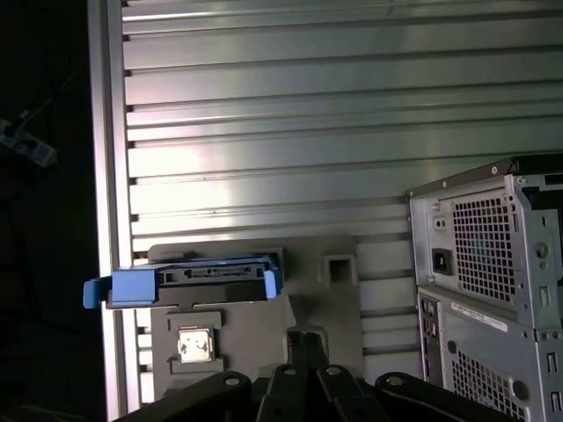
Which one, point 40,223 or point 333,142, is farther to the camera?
point 40,223

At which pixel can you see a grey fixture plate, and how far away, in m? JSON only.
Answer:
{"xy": [330, 311], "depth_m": 0.366}

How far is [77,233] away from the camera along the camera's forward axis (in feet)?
3.884

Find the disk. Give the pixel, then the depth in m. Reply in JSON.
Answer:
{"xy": [212, 275], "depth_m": 0.219}

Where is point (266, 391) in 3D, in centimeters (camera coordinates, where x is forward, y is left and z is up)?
(10.7, 0.5, -5.4)

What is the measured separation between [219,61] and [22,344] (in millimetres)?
1274

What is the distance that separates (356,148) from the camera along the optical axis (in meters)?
0.380

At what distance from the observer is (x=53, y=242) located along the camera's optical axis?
1179 millimetres

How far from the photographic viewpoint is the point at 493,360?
24.0 centimetres

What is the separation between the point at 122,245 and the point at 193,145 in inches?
5.19

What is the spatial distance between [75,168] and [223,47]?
1.041 m

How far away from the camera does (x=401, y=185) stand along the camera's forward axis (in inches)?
14.92

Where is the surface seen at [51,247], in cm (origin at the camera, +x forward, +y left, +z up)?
(117.8, 78.6, -10.9)

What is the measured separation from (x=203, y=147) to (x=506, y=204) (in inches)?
11.22

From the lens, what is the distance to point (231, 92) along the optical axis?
38.1cm

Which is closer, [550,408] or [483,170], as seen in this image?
[550,408]

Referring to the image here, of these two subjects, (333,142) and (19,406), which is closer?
(333,142)

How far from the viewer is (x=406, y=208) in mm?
377

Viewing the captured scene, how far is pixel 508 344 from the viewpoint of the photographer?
222 millimetres
